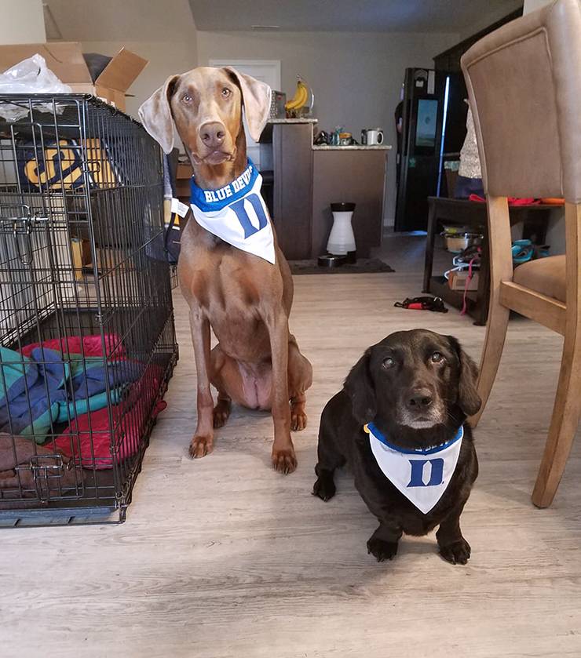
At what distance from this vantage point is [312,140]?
498cm

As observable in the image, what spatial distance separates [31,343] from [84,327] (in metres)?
0.32

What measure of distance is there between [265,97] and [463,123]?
6.51 m

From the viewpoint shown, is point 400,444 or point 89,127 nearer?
point 400,444

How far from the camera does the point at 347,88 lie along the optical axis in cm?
793

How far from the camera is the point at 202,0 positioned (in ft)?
20.4

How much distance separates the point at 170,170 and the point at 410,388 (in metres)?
2.72

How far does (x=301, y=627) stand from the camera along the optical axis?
40.5 inches

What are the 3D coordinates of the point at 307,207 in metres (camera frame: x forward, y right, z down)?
(5.10, 0.17, -1.19)

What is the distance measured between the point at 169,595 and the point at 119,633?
0.12 m

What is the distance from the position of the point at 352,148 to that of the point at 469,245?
2.09 metres

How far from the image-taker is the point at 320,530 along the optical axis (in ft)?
4.27

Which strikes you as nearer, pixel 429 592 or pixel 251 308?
pixel 429 592

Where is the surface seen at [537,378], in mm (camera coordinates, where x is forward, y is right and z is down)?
(2209, 1047, 210)

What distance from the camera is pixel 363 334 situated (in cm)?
283

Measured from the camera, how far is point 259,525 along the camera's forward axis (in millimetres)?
1328

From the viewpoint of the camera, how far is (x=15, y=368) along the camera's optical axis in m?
1.83

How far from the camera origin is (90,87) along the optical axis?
2834mm

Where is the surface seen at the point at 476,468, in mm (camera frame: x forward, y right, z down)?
(1187, 423, 318)

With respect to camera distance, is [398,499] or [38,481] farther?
[38,481]

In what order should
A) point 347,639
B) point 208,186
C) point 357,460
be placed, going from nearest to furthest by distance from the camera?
point 347,639
point 357,460
point 208,186

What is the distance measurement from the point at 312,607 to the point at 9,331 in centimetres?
177

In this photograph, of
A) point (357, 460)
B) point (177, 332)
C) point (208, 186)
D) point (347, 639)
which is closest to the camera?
point (347, 639)
